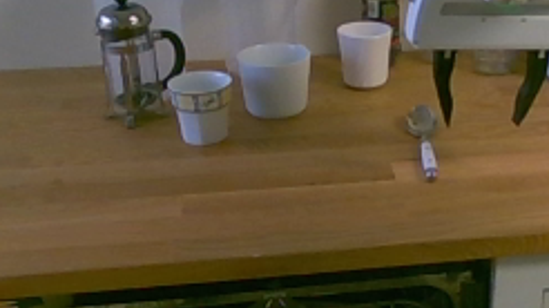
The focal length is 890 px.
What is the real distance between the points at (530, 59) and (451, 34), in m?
0.100
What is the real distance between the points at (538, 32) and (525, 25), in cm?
1.8
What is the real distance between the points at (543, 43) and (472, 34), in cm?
8.3
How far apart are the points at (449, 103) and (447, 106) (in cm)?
0.4
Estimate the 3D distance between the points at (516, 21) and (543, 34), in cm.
3.6
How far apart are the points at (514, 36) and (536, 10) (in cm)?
3.7
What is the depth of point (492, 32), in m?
0.964
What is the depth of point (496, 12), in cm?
95.6
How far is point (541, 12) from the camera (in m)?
0.964
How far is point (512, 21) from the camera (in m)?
0.961
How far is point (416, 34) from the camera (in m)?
0.951
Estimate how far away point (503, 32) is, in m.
0.966
